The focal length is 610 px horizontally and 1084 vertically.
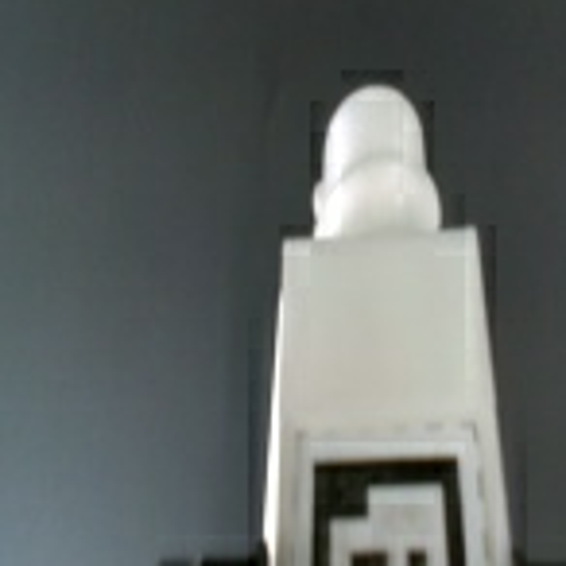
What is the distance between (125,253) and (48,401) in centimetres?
4.8

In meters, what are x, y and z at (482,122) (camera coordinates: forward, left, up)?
(0.235, -0.079, 0.036)

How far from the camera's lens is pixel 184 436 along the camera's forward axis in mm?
257

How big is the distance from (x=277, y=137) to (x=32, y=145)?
101 millimetres

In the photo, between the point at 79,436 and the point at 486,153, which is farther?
the point at 79,436

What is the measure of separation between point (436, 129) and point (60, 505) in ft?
0.58

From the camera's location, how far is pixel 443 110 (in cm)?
23.8

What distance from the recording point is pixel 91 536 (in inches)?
10.39

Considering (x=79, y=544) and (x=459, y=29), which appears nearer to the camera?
(x=459, y=29)

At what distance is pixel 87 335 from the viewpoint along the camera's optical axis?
0.26 meters

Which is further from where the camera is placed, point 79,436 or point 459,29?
point 79,436

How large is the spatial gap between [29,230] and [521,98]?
20.2 cm

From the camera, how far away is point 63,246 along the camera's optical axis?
0.26 metres

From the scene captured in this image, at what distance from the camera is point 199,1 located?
0.25m

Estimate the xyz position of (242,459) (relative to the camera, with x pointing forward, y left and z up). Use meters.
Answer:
(0.253, 0.016, -0.041)

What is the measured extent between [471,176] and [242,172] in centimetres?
9.2

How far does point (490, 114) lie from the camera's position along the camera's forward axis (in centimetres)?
23.5

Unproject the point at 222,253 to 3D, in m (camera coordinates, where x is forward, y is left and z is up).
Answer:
(0.253, 0.024, 0.007)

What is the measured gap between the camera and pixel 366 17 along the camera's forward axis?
24.2 centimetres

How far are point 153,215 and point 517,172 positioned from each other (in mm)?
147

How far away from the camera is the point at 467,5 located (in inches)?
9.28
